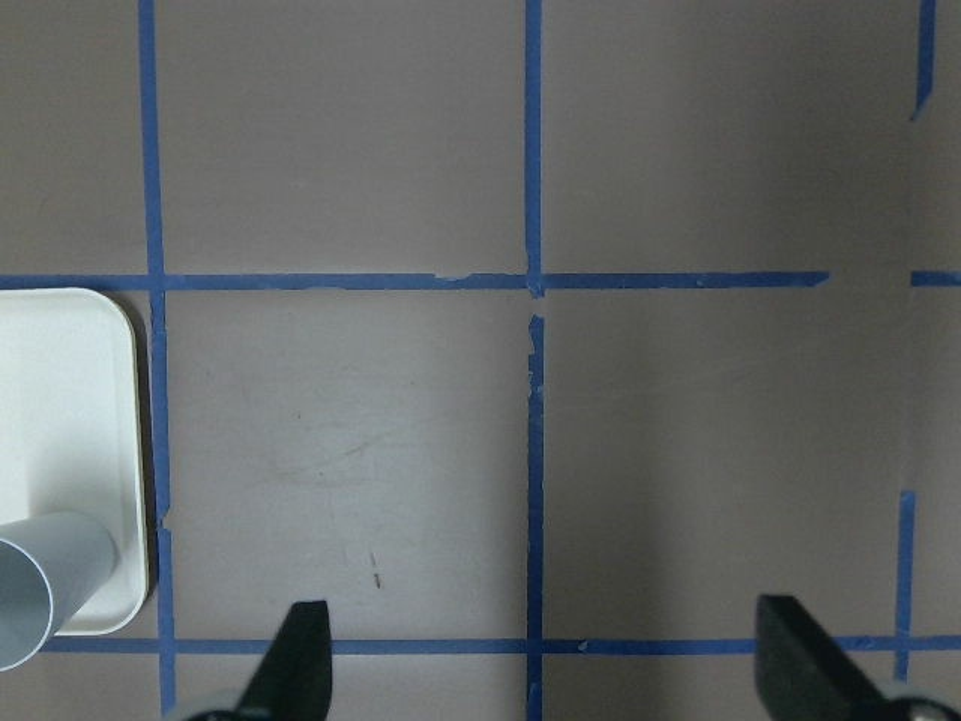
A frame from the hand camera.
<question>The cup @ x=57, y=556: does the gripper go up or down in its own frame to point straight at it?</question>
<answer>Down.</answer>
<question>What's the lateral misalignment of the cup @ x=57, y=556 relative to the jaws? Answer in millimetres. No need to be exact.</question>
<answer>253 millimeters left.</answer>
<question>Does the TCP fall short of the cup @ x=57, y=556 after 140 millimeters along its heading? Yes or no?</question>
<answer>Yes.</answer>
